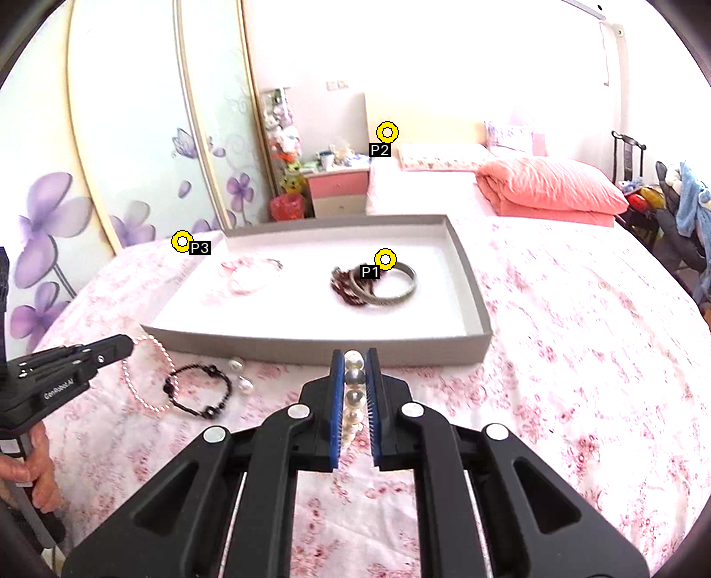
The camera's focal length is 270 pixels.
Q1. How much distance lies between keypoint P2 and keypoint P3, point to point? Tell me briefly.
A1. The distance is about 182.2 cm.

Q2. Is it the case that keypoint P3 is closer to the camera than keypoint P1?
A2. No

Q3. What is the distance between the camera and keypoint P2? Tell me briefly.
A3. Close to 181.0 cm.

